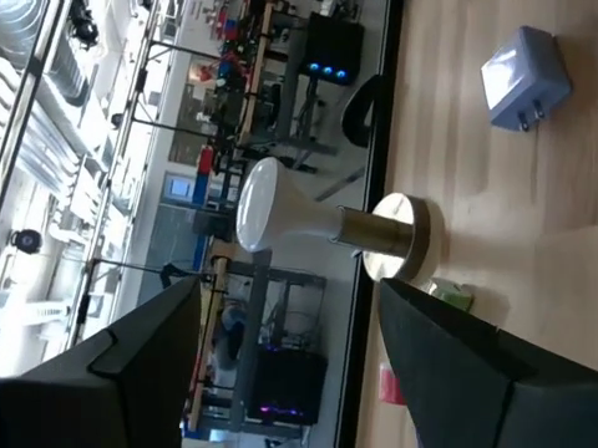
Input: What's the camera depth reading for the spot at (355, 136), in m? Answer in JSON.
Output: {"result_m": 0.60}
Input: distance from camera to the spot at (187, 36), in m? Answer in JSON.
Output: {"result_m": 3.66}
Input: How far is the spot at (84, 20) from where the picture was taken, in m? Answer in JSON.
Output: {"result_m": 3.33}
Input: Is the spot at (522, 56) set back farther from the camera than the spot at (216, 136)? Answer in JSON.
Output: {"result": false}
Input: How far is the spot at (66, 128) from where the picture was taken, in m? Answer in JSON.
Output: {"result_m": 3.48}
